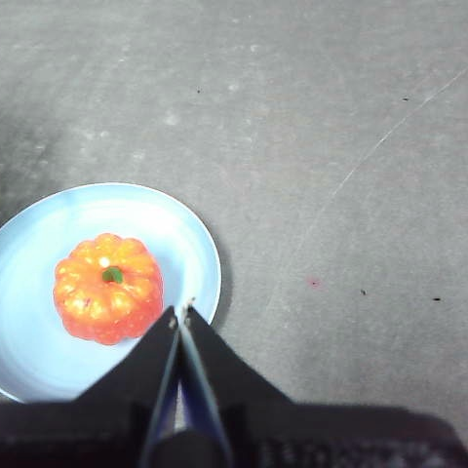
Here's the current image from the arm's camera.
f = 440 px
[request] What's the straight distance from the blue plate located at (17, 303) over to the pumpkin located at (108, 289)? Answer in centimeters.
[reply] 10.3 cm
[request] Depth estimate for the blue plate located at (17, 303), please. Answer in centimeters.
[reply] 35.6 cm
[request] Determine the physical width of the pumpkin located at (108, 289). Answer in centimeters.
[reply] 7.6 cm
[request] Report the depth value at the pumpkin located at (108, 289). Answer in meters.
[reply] 0.298 m
